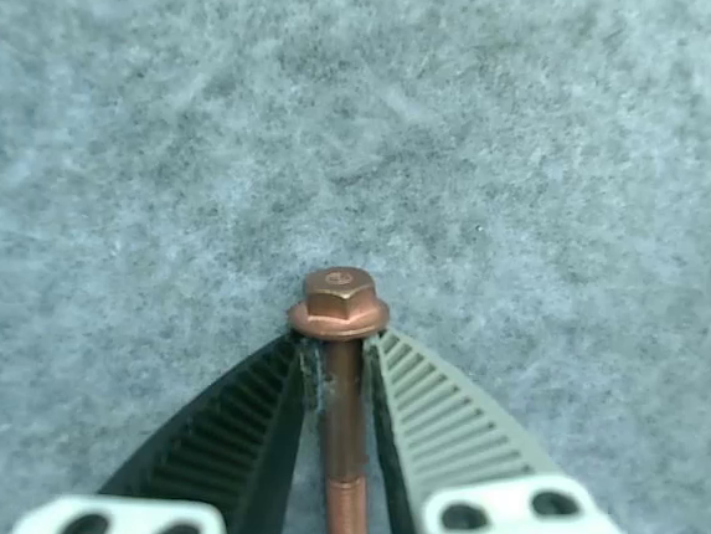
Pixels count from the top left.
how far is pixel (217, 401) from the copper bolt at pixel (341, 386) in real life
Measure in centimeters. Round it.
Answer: about 3 centimetres
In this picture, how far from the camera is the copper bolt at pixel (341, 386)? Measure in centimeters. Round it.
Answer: about 12 centimetres
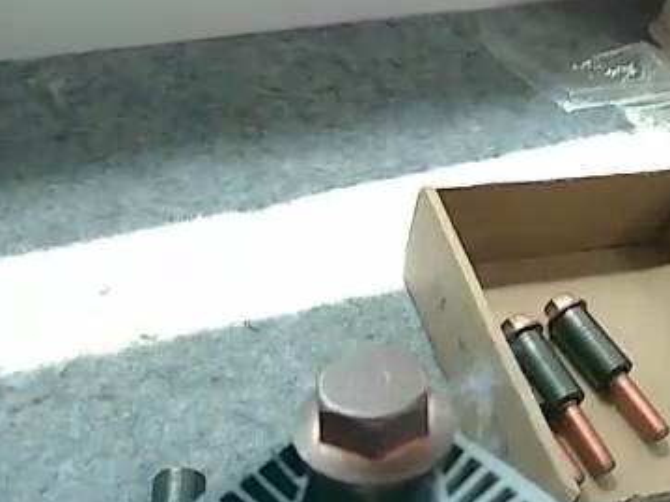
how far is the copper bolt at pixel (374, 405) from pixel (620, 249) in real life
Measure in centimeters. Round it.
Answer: about 34 centimetres
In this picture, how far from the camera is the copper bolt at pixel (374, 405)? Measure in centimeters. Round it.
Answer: about 10 centimetres
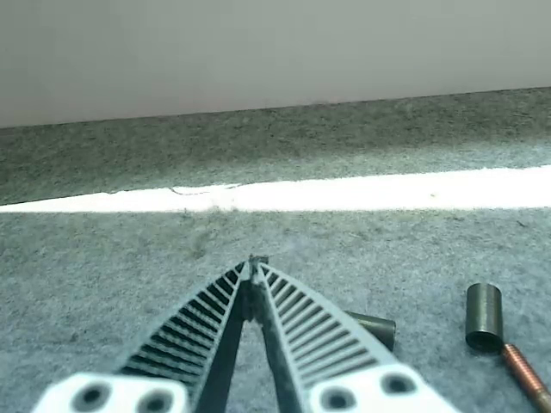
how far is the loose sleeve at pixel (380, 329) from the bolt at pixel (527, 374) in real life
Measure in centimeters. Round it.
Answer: about 7 centimetres
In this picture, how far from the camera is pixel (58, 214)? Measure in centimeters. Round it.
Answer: about 33 centimetres
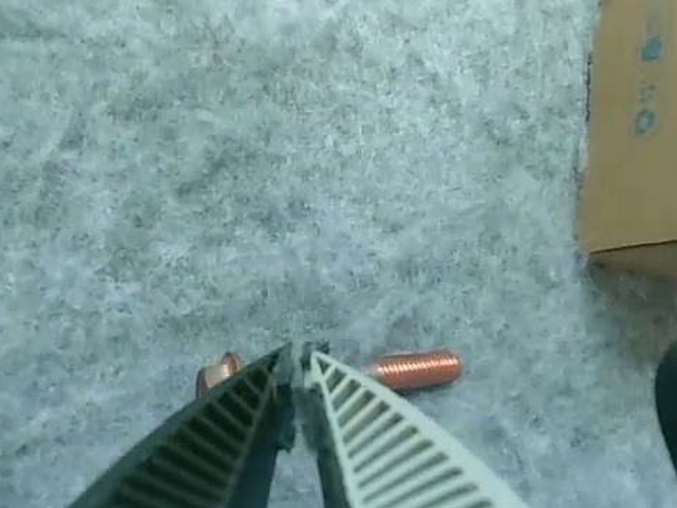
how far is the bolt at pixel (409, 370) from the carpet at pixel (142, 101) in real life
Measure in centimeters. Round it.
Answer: about 10 centimetres
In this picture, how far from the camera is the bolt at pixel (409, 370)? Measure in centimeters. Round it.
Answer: about 18 centimetres
